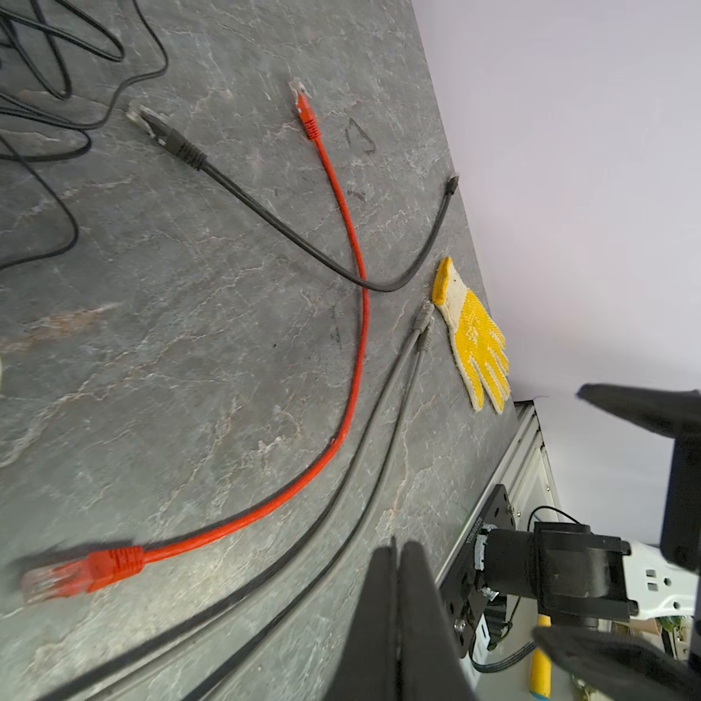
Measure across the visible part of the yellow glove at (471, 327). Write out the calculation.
Physical span ≈ 22.7 cm
Edges: (445, 258), (502, 410)
Span in the image = √((502 - 445)² + (410 - 258)²) = 162 px
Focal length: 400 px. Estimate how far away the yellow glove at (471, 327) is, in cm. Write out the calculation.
Depth = focal length × physical span / span in the image = 400 × 22.7 / 162 = 56.0 cm
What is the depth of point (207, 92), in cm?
26.7
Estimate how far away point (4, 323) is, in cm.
16.8
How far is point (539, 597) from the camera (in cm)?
38.8
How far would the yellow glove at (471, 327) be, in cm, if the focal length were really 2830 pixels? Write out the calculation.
Depth = focal length × physical span / span in the image = 2830 × 22.7 / 162 = 396.5 cm
